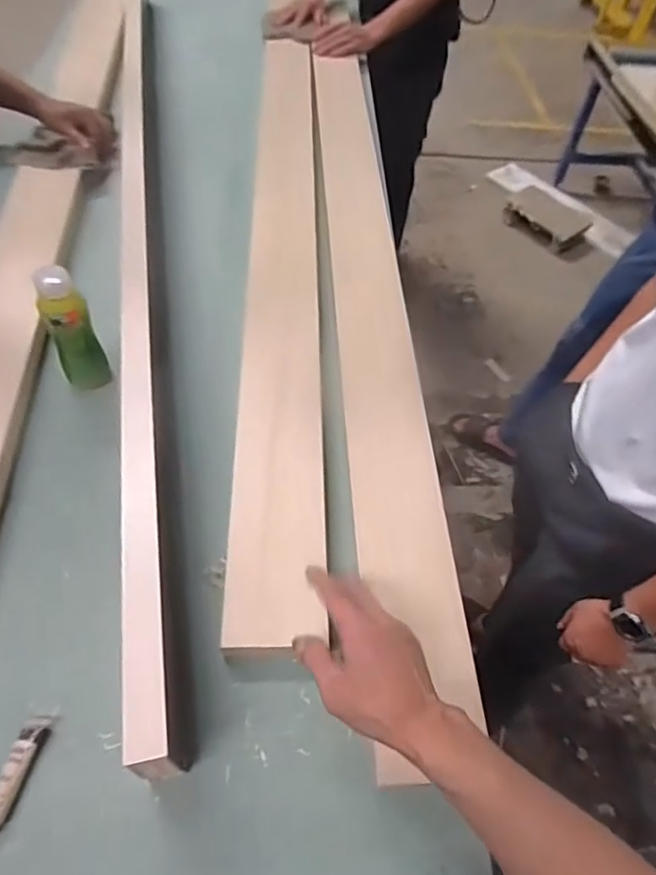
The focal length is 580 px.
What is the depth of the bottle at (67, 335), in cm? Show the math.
Edge pixels: (46, 266), (93, 389)
Real size ≈ 17.0 cm
Size in the image = √((93 - 46)² + (389 - 266)²) = 132 px
Distance = focal length × real size / size in the image = 580 × 17.0 / 132 = 74.7 cm
